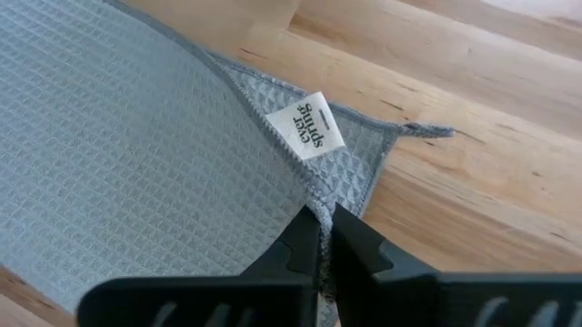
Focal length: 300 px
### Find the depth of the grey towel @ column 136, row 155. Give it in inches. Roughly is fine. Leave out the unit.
7

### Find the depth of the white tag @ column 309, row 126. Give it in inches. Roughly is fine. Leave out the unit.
7

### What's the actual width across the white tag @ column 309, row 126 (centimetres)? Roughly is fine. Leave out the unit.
3

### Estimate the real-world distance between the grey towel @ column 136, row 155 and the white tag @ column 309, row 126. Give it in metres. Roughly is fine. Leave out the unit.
0.11

